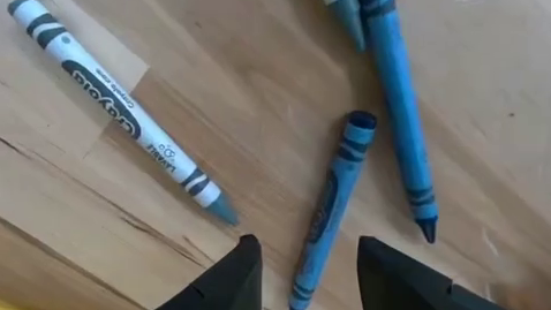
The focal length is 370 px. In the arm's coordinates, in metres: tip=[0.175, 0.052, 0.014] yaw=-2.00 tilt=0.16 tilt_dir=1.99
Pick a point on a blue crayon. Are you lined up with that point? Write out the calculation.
Blue crayon: at (325, 216)
Spot straight below the gripper: (318, 209)
Error right in the picture ~ 0.003 m
Error up in the picture ~ -0.003 m
Picture right, in the arm's axes = (cos(yaw), sin(yaw)) = (cos(-2.00), sin(-2.00)) = (-0.416, -0.909)
Picture up, in the arm's axes = (-sin(yaw), cos(yaw)) = (0.909, -0.416)
Move = error right * picture right + error up * picture up = 0.003 * (-0.416, -0.909) + (-0.003) * (0.909, -0.416) = (-0.004, -0.001) m
Goal = tip + move = (0.175, 0.052) + (-0.004, -0.001) = (0.171, 0.051) m
Length of the move = sqrt((-0.004)**2 + (-0.001)**2) = 0.004 m
Lined up (within 0.02 m)? 0.004 < 0.02, so yes
